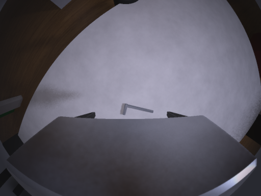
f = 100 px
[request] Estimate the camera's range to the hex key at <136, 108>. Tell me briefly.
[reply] Depth: 28.0 cm.
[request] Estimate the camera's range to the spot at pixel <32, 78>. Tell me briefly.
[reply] Depth: 87.3 cm.
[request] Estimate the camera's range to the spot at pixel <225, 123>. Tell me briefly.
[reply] Depth: 30.2 cm.
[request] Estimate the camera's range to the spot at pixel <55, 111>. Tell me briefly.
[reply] Depth: 29.5 cm.
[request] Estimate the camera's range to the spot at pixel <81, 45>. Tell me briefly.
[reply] Depth: 25.1 cm.
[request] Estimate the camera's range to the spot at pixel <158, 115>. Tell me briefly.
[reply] Depth: 29.3 cm.
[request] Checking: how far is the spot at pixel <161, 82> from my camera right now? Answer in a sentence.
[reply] It's about 27.2 cm away.
